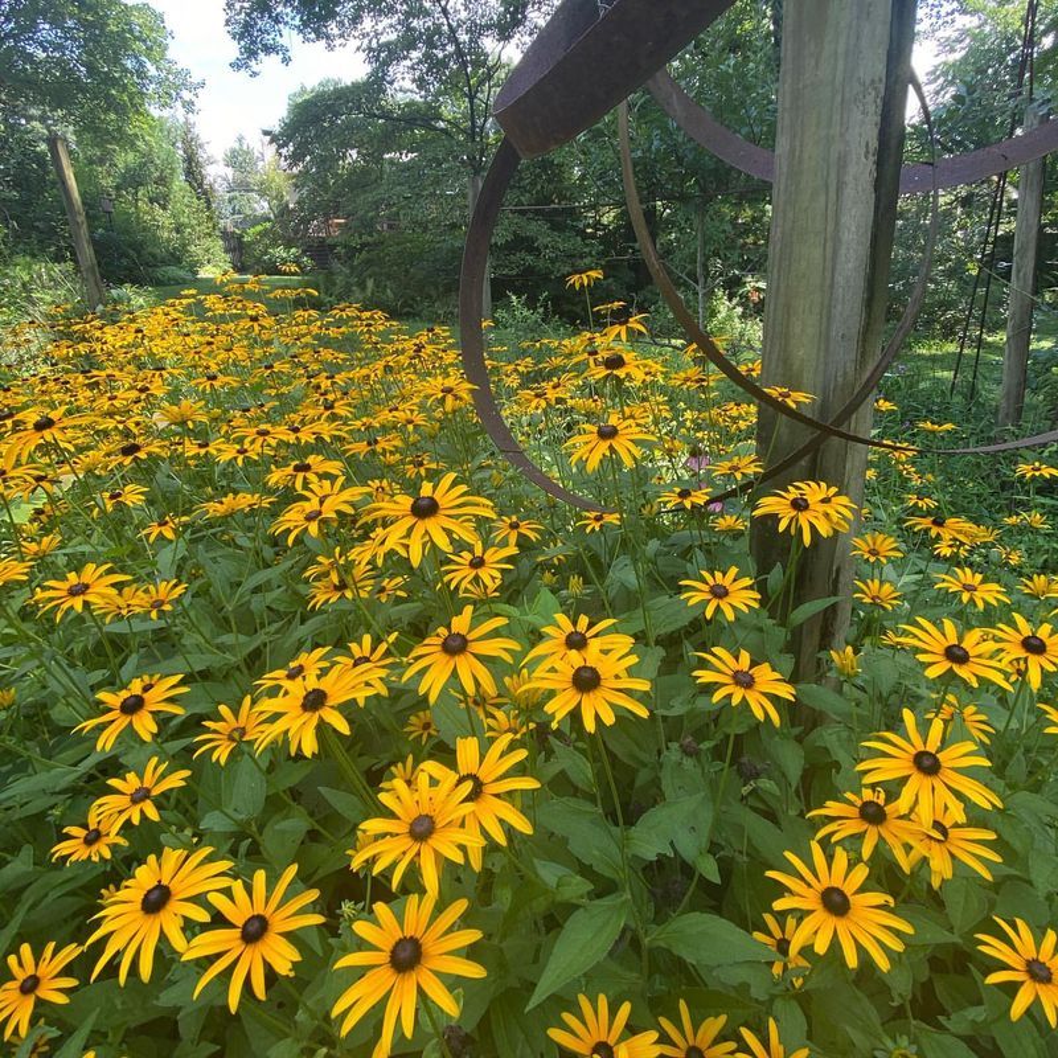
> Find which of the black-eyed susan flower seen at <405, 966> and the green leaf seen at <709, 940> lies farther from the camera. Tell me briefly.
The green leaf is the more distant one.
> Estimate depth: the point at <594, 87>. Answer in mm. Roughly is fine. Tell me briefly.
Roughly 374 millimetres from the viewpoint.
> Quick one: depth of the point at <411, 836> in mm? Roughly is fine. Tell me briefly.
Depth: 340 millimetres.
> Tell me how far it is between the green leaf seen at <709, 940> and the black-eyed susan flower seen at <405, 966>. Answer in mm. Roughly is fine. Tell me briefly.
Straight line: 153 millimetres.
